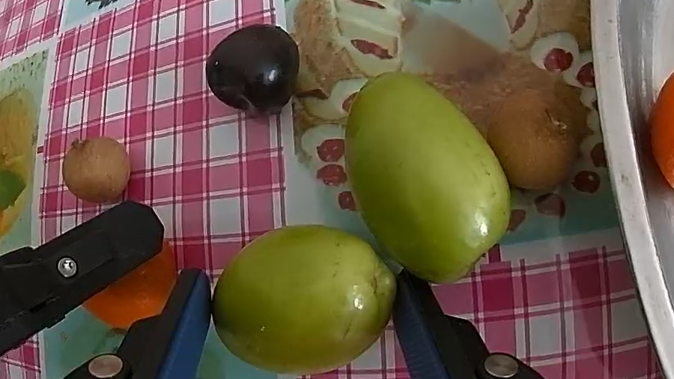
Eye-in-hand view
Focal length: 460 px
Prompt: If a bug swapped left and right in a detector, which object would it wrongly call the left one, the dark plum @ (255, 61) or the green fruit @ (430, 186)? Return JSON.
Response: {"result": "the green fruit"}

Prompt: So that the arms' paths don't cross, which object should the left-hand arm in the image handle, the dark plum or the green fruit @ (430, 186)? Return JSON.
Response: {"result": "the dark plum"}

